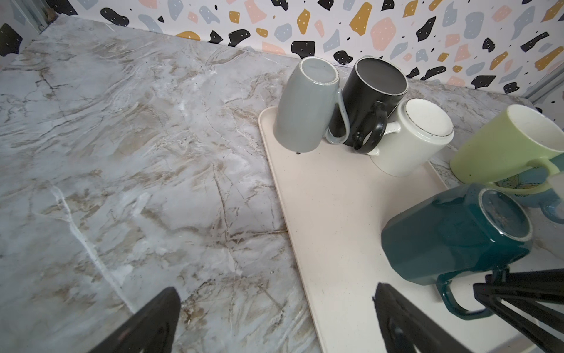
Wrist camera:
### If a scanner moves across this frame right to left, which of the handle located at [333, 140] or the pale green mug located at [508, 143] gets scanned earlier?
the pale green mug

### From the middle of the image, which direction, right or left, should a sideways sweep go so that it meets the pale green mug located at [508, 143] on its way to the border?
right

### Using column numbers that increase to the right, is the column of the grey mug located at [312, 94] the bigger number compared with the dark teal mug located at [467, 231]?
no

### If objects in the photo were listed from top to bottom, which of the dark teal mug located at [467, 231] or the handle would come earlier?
the handle

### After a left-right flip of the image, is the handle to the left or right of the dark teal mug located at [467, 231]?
right

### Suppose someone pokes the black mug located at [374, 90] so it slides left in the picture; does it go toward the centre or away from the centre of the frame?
toward the centre

